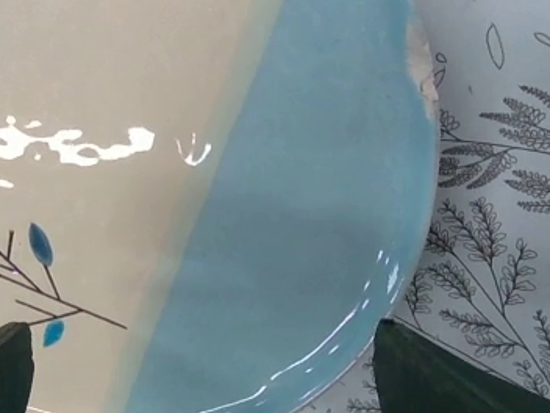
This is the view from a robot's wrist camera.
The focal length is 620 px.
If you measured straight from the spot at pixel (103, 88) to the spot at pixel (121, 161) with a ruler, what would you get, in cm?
2.1 centimetres
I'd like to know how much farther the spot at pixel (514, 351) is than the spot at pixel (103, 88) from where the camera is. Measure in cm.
3.8 centimetres
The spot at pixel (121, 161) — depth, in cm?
17.8 centimetres
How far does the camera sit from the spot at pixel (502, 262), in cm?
20.6 centimetres
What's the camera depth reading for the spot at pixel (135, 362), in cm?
19.7 centimetres
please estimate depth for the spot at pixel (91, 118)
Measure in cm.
17.4 centimetres
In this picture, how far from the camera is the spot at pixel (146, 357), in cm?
19.6 centimetres
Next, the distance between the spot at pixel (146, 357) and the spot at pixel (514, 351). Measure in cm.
12.2 centimetres
